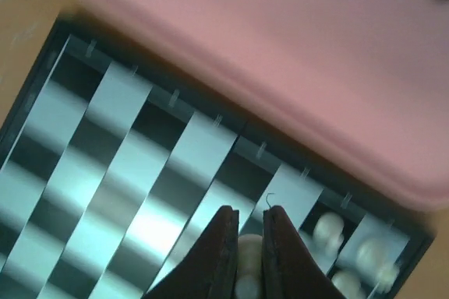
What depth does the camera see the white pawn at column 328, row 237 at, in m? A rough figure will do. ~0.20 metres
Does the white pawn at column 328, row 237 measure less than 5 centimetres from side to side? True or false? true
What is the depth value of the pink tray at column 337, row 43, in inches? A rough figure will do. ~8 inches
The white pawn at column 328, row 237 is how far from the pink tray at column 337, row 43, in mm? ~127 millimetres
